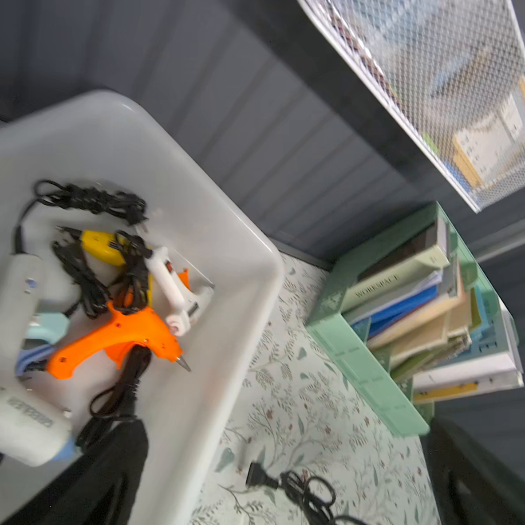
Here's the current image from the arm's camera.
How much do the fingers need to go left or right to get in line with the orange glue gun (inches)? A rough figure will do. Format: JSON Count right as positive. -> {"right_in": -7}
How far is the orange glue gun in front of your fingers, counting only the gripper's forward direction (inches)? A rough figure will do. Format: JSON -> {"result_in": 9}
